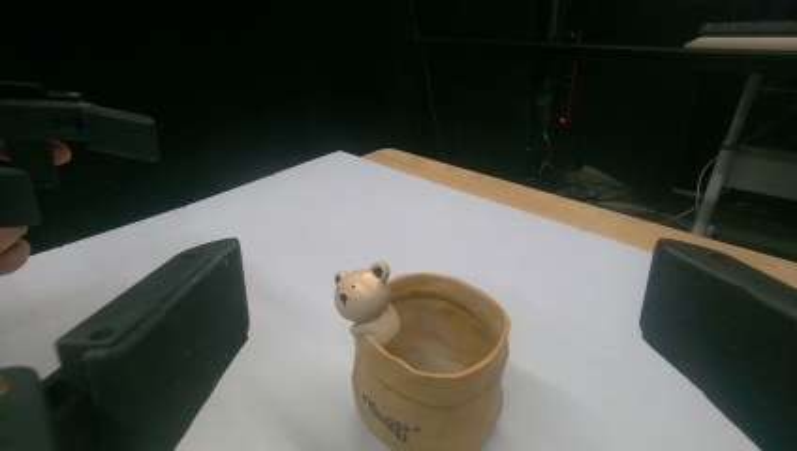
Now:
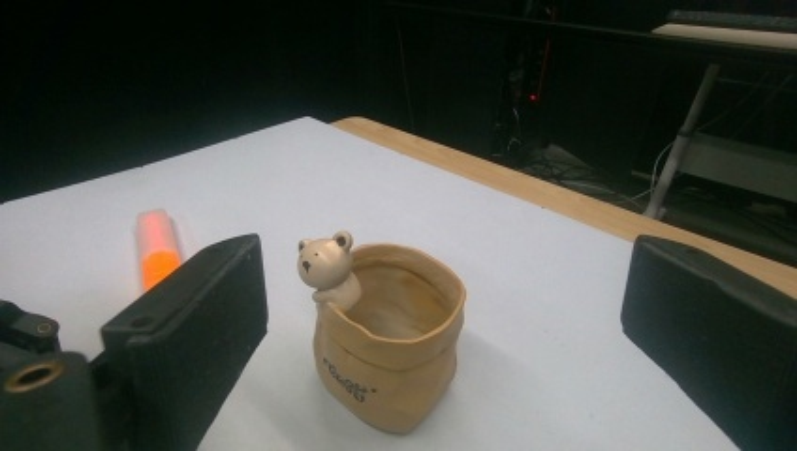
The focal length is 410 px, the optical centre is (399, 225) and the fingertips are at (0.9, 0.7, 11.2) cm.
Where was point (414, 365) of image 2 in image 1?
[458, 401]
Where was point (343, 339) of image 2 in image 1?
[382, 374]
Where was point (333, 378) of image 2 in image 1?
[374, 416]
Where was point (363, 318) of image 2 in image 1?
[403, 351]
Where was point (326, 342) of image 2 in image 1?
[365, 378]
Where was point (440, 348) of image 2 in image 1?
[485, 383]
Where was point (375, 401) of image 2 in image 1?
[417, 440]
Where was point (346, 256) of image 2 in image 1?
[384, 287]
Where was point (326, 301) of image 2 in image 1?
[364, 334]
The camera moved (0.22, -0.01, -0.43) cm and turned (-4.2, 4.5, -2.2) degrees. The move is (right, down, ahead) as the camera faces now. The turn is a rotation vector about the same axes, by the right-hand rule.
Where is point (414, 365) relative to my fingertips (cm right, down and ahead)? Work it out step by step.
Same point in image 1: (458, 401)
Lens distortion: small
Without the rotation = (458, 401) rotated by (4.2, -4.5, 2.2) degrees = (418, 367)
Disparity in x = 418 - 414 = 4 px, too small to triangulate
Depth ≈ 19.2 cm
Right of the camera = (x - centre x) × depth / focal length = (414 - 399) × 19.2 / 410 = 0.7 cm
Down from the camera = (y - centre y) × depth / focal length = (365 - 225) × 19.2 / 410 = 6.6 cm
Offset = (right, down, depth) - fingertips = (0.7, 6.6, 19.2) - (0.9, 0.7, 11.2) = (-0.2, 5.9, 8.0) cm
Between the fingers? no
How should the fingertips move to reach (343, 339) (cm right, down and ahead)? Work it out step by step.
Same point in image 1: (382, 374)
Lens distortion: small
Without the rotation = (382, 374) rotated by (4.2, -4.5, 2.2) degrees = (345, 340)
Disparity in x = 345 - 343 = 2 px, too small to triangulate
Depth ≈ 19.7 cm
Right of the camera = (x - centre x) × depth / focal length = (343 - 399) × 19.7 / 410 = -2.7 cm
Down from the camera = (y - centre y) × depth / focal length = (339 - 225) × 19.7 / 410 = 5.5 cm
Offset = (right, down, depth) - fingertips = (-2.7, 5.5, 19.7) - (0.9, 0.7, 11.2) = (-3.6, 4.8, 8.5) cm
Between the fingers? no
